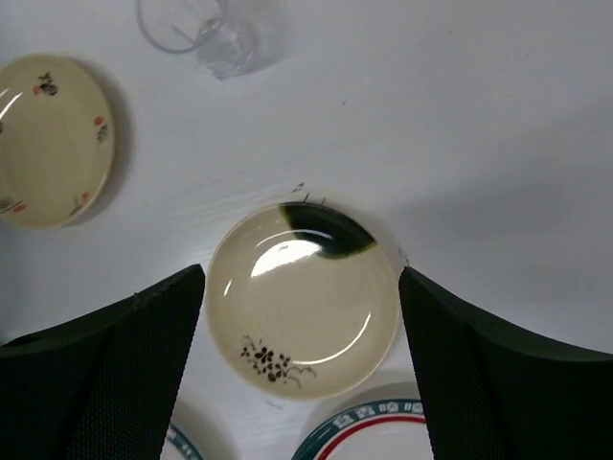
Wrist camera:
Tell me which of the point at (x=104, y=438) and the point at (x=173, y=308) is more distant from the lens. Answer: point at (x=173, y=308)
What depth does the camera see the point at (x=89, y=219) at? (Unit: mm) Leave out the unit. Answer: 331
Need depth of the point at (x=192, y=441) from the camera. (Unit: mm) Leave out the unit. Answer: 318
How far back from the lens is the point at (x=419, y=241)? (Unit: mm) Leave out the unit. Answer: 282
